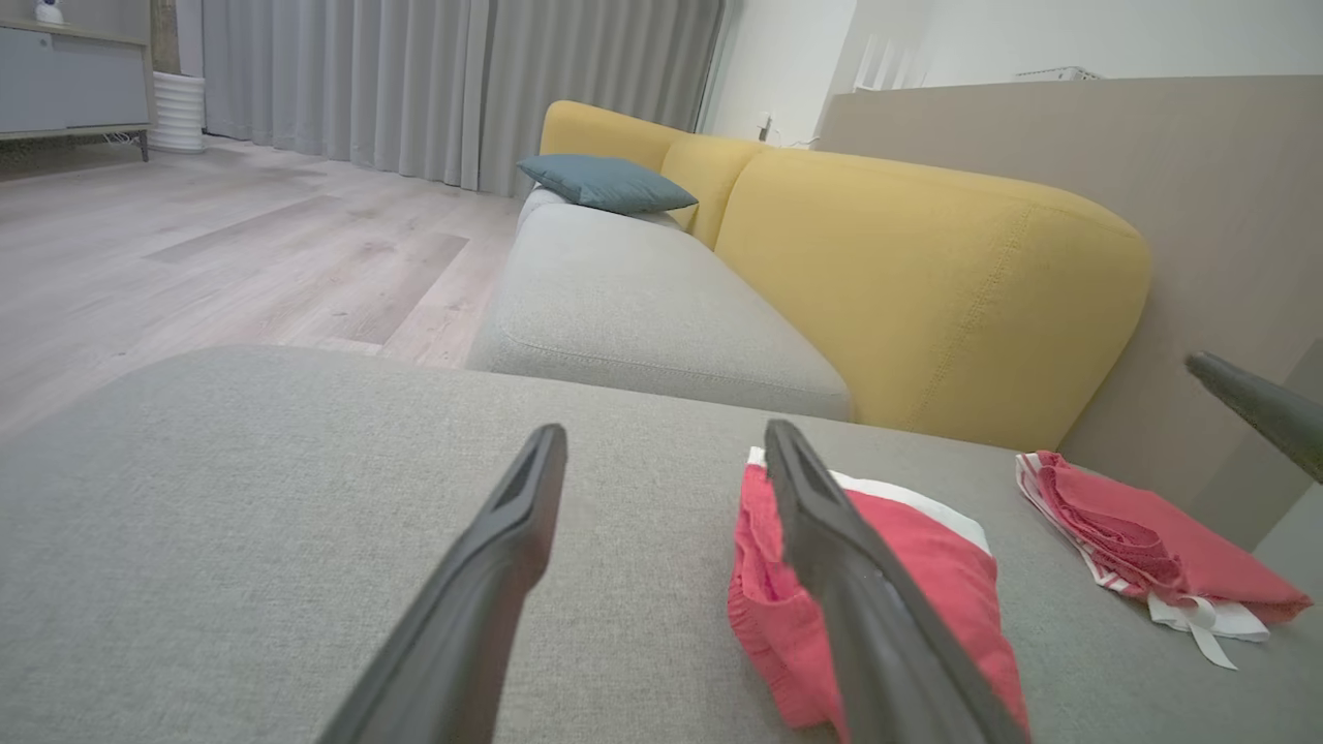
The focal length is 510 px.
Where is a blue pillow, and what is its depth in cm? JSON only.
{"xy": [608, 184], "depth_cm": 164.3}
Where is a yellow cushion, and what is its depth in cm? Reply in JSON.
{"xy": [957, 280], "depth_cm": 67.2}
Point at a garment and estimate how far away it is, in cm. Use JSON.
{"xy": [930, 533], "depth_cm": 26.9}
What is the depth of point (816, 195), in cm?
108.4
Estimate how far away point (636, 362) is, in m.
0.662
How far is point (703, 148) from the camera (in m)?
2.014
